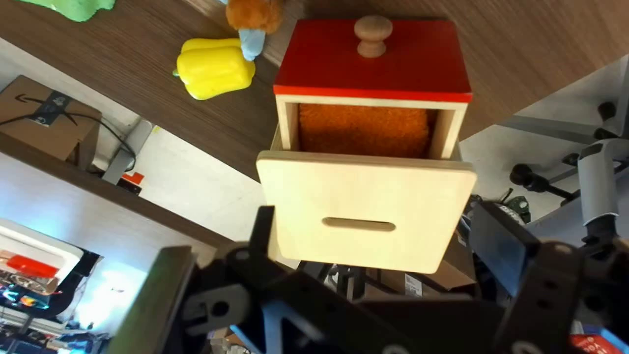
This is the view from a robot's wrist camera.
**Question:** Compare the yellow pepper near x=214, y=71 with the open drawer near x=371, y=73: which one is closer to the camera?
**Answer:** open drawer

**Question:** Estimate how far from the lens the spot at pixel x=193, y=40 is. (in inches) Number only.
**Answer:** 11.9

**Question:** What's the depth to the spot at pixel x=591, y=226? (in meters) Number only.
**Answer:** 0.681

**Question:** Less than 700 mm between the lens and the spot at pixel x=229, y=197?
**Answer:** no

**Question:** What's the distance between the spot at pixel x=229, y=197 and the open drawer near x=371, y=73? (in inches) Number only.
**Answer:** 61.0

